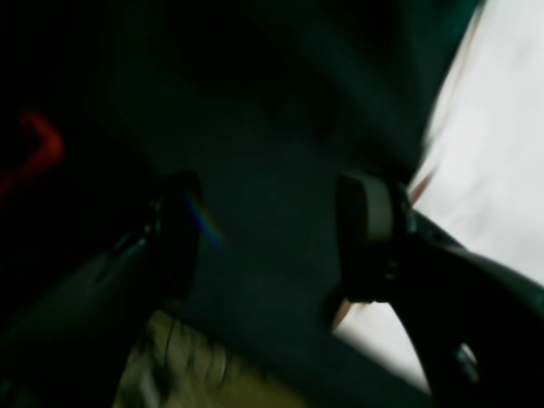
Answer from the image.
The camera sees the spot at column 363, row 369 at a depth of 18.0 centimetres.
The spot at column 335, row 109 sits 22.8 centimetres from the camera.
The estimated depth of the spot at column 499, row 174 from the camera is 22.4 centimetres.
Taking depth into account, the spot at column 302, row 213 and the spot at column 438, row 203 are 9.6 centimetres apart.
